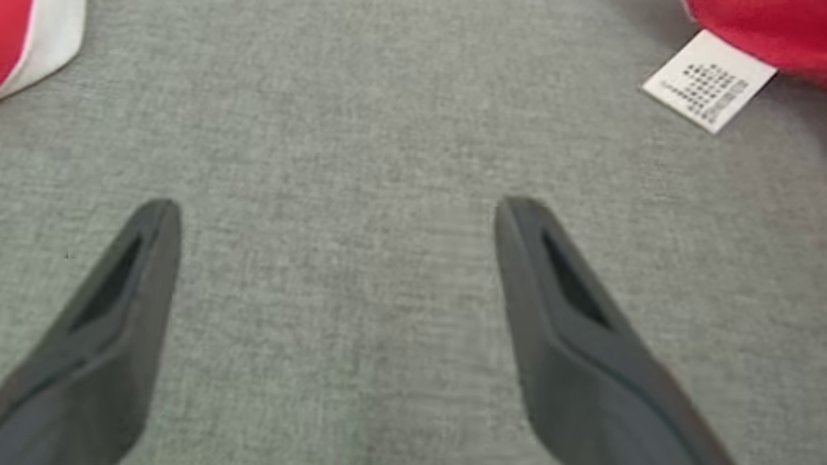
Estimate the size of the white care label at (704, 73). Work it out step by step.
Real span ≈ 2.4 cm
Endpoints: (681, 51), (740, 109)
Apparent span = √((740 - 681)² + (109 - 51)²) = 83 px
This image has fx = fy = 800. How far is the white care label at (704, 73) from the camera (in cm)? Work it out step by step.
Distance from the camera = focal length · real span / apparent span = 800 · 2.4 / 83 = 23.1 cm
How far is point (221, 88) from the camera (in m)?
0.21
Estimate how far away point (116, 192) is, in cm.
18.4
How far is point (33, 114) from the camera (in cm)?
20.0
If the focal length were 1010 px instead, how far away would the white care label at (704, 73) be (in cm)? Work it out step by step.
Distance from the camera = focal length · real span / apparent span = 1010 · 2.4 / 83 = 29.2 cm
